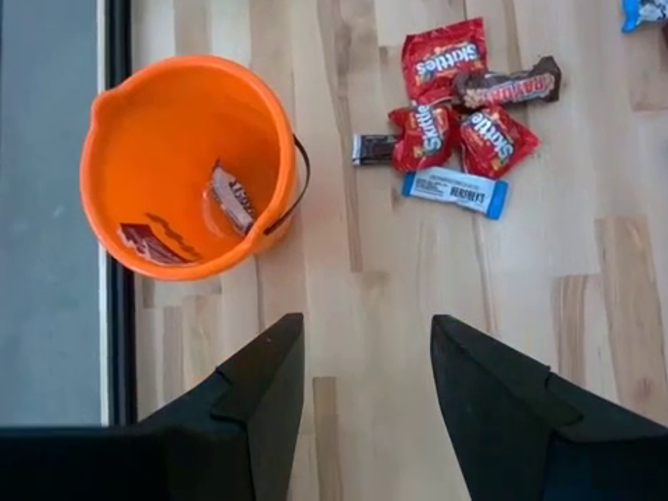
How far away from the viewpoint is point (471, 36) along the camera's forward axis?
16.90 inches

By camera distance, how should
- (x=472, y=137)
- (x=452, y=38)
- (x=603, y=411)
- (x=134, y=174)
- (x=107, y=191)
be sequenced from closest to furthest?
(x=603, y=411) → (x=107, y=191) → (x=134, y=174) → (x=472, y=137) → (x=452, y=38)

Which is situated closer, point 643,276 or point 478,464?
point 478,464

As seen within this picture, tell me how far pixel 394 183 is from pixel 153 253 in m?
0.23

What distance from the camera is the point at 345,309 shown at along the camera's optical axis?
430mm

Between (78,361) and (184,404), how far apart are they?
158.0 cm

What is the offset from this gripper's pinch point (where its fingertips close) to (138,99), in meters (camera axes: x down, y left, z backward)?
(-0.138, 0.161, -0.239)

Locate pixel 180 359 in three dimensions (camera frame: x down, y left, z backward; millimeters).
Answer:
(111, 156, -453)

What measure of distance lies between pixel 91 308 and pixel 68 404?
0.31 meters

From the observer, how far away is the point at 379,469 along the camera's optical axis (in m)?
0.41

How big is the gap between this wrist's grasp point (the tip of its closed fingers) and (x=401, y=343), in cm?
32.0

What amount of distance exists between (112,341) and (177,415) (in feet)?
1.47

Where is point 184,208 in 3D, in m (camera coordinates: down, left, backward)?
(-0.041, 0.144, -0.431)

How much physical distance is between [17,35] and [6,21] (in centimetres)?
7.7

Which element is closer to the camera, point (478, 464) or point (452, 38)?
point (478, 464)

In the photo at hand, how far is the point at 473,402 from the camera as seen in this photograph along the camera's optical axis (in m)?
0.08

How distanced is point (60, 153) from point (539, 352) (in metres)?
1.59

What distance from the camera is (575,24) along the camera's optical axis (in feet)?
1.38

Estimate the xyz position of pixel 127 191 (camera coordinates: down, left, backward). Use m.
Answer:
(-0.049, 0.172, -0.373)

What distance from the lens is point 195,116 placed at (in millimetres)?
383

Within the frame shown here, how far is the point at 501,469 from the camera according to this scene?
2.86 inches

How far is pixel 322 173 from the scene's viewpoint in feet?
1.47

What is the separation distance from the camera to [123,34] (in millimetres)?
494

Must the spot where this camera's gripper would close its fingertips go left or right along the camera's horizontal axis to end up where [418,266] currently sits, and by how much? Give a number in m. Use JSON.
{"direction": "right", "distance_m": 0.070}

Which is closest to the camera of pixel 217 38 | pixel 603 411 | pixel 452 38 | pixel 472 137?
pixel 603 411

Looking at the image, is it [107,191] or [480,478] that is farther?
[107,191]

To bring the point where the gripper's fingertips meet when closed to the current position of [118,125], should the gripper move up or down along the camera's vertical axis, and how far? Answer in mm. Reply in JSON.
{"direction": "up", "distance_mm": 118}
